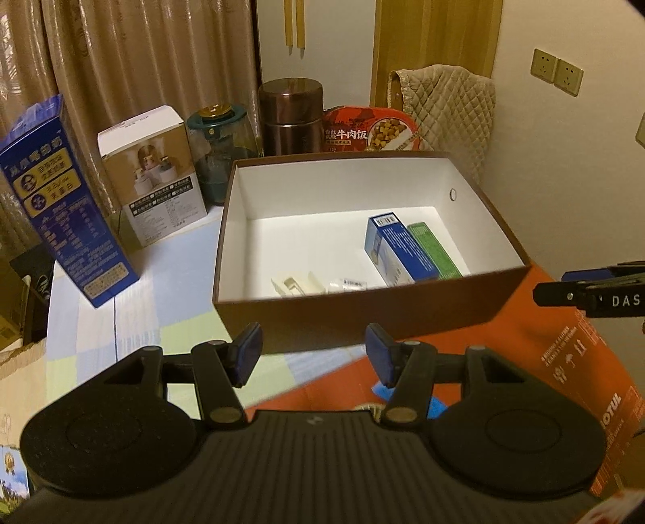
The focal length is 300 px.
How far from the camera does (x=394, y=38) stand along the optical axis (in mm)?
523

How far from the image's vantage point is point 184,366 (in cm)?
8.9

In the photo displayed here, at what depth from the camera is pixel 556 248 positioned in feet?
2.495

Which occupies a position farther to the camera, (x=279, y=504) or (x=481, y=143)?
(x=481, y=143)

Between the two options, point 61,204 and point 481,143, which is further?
point 481,143

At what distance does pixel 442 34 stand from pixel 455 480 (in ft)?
2.786

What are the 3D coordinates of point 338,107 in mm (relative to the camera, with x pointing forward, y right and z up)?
(530, 45, 288)

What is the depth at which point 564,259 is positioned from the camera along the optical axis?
741 mm

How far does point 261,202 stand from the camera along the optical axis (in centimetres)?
47.0

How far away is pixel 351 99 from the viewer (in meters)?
0.702

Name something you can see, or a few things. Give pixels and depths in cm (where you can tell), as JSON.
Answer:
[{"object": "blue carton", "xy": [397, 250], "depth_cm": 36.0}, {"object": "brown box", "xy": [363, 319]}]

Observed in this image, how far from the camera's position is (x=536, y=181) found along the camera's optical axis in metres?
0.753

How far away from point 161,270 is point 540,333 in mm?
581

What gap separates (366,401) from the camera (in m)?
0.302

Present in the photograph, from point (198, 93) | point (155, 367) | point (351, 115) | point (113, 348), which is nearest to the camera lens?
point (155, 367)

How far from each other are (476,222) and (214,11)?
51.35 inches

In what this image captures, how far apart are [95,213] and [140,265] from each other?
0.143 m

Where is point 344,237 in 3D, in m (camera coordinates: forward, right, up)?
(0.466, 0.046, 0.029)
